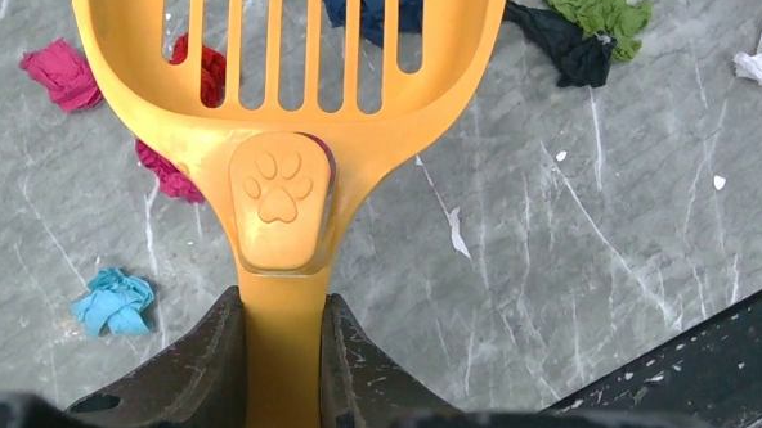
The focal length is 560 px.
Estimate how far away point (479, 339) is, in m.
0.340
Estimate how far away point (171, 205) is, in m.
0.336
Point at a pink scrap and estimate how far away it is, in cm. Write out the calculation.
Position in the image: (54, 64)
Opposite edges: (40, 50), (92, 106)
Span in the image = sqrt((92 - 40)**2 + (106 - 50)**2) = 76 px
Physical span ~ 4.2 cm
Depth = focal length * physical span / span in the image = 560 * 4.2 / 76 = 30.9 cm
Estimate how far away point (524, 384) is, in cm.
33.9
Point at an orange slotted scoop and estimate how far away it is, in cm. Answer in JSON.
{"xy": [251, 158], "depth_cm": 11.4}
